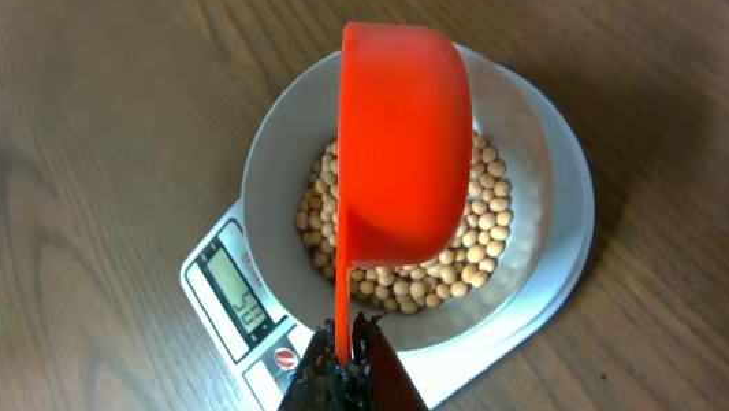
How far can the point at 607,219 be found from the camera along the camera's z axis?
21.3cm

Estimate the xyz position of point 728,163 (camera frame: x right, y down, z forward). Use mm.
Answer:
(157, -18, 201)

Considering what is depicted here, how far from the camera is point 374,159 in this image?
9.9 centimetres

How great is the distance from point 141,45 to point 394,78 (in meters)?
0.302

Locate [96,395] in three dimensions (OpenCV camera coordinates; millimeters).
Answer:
(-193, 136, 304)

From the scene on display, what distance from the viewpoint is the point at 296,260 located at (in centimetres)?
19.2

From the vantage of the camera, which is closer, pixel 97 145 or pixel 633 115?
pixel 633 115

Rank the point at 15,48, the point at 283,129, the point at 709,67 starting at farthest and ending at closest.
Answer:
the point at 15,48 > the point at 709,67 > the point at 283,129

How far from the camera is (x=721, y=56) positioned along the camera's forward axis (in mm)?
207

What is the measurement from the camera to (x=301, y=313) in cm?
17.1

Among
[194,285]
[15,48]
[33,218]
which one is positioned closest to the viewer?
[194,285]

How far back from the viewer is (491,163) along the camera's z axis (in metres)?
0.187

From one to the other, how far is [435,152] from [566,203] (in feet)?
0.350

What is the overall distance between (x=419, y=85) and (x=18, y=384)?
1.330 feet

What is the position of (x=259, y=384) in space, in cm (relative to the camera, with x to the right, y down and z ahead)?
(-5.9, 10.0, 24.5)

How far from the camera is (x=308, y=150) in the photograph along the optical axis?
0.199 m

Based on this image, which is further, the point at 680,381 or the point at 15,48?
the point at 15,48

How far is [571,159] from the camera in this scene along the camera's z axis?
188 millimetres

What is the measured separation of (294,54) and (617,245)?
0.209 m

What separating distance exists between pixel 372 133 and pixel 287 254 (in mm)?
104

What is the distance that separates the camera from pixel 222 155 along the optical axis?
0.949 feet

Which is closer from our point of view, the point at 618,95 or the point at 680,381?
the point at 680,381

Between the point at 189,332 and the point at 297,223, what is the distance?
5.50 inches
